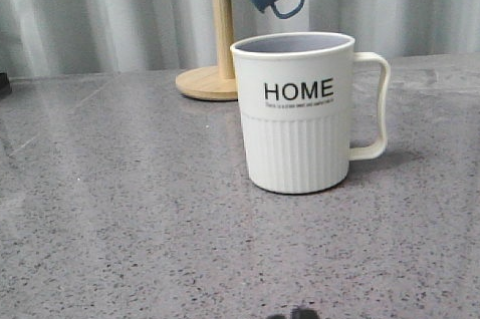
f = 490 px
Judging by the image, how wide do you think the cup is in mm? Use a full sentence.
Answer: The estimated width of the cup is 105 mm.
What's the depth to the cup in mm? Use a full sentence.
Answer: The camera is separated from the cup by 318 mm.
